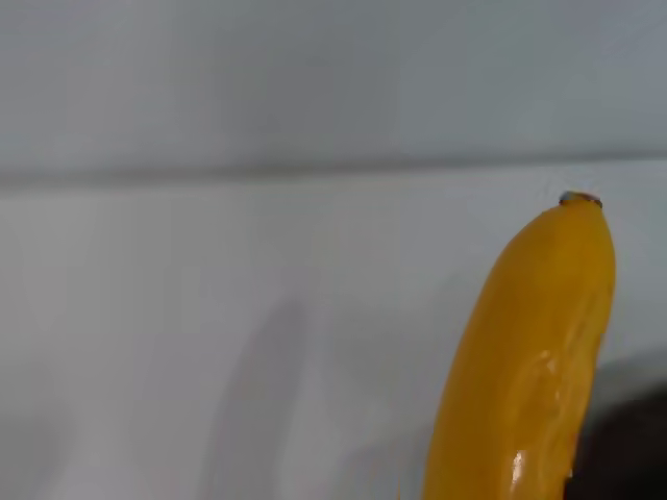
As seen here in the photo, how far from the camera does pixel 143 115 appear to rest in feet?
1.178

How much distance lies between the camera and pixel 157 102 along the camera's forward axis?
356 mm

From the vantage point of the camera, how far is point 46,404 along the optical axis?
0.293 meters

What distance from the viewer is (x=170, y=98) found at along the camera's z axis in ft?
1.168

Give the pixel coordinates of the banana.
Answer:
(522, 365)

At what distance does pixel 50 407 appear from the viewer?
29.2 cm
